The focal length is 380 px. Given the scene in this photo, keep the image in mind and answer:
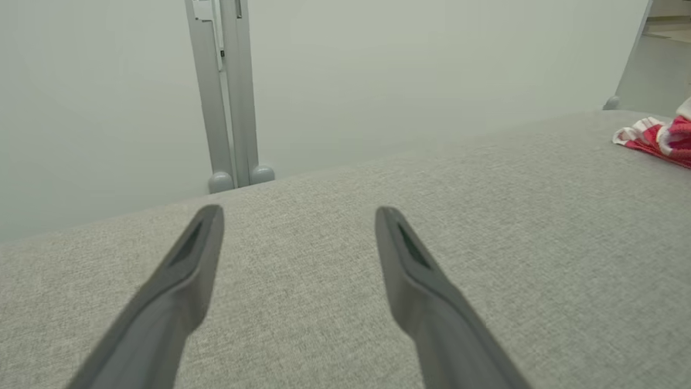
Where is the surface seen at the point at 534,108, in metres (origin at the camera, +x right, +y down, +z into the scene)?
(0.401, -0.184, 0.870)

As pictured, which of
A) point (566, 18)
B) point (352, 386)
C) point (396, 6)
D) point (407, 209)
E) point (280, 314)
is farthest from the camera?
point (566, 18)

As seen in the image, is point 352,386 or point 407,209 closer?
point 352,386

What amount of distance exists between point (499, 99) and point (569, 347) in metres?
0.712

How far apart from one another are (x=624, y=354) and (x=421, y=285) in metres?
0.150

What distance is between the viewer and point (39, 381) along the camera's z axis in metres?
0.138

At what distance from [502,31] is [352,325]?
70.9cm

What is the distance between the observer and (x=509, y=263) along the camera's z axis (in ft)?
0.735

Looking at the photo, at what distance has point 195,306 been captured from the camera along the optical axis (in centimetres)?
7.6

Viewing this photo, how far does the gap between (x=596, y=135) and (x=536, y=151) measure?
10.2cm

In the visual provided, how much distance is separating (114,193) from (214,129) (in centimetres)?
17.7

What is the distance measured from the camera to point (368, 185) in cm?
30.8

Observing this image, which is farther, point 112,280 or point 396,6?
point 396,6

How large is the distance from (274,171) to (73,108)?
1.001 ft

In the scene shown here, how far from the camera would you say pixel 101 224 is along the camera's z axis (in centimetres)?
24.7

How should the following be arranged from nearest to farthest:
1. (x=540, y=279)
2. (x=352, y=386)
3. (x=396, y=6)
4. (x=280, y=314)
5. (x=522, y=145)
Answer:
(x=352, y=386) < (x=280, y=314) < (x=540, y=279) < (x=522, y=145) < (x=396, y=6)

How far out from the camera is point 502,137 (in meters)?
0.423

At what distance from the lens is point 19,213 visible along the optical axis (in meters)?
0.456

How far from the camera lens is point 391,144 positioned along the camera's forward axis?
720 millimetres

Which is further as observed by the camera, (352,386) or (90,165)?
(90,165)

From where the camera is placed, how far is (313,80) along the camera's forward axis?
1.924 ft

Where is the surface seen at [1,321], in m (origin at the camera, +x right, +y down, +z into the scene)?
(-0.172, 0.064, 0.162)

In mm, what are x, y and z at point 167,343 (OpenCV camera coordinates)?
(-32, 27, 65)
